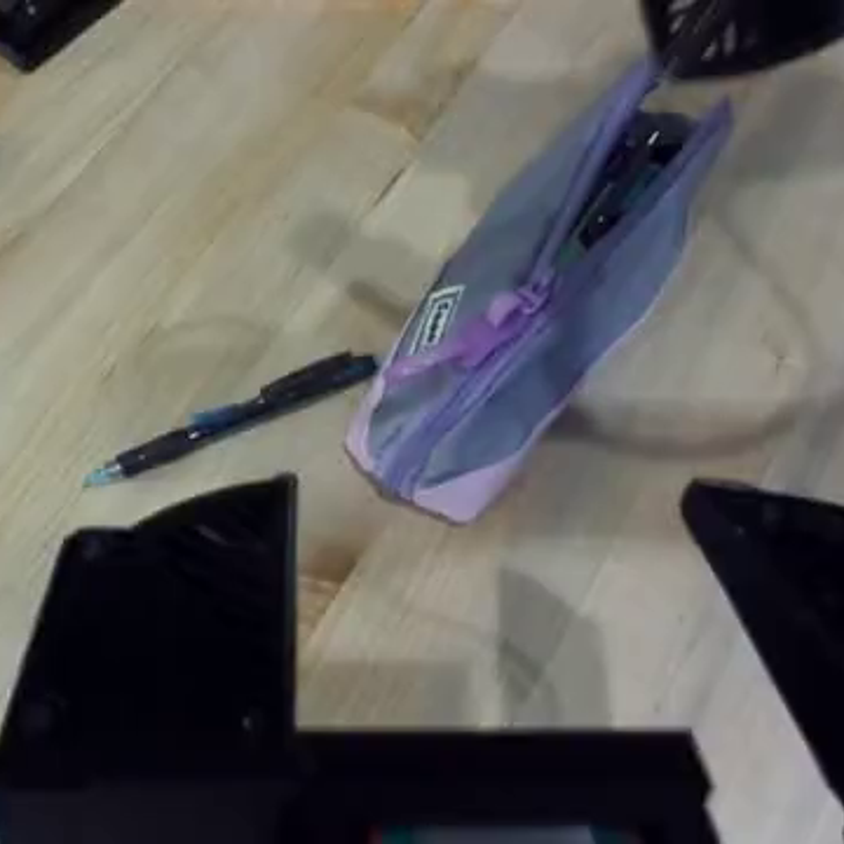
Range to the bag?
30.9 cm
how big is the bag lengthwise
21.0 cm
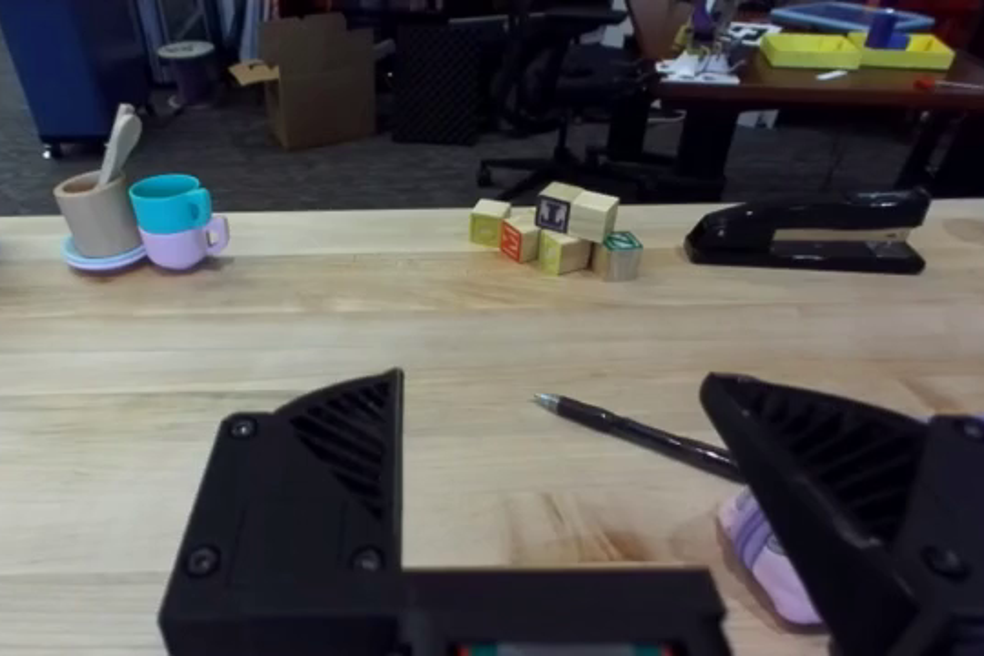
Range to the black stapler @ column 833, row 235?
54.9 cm
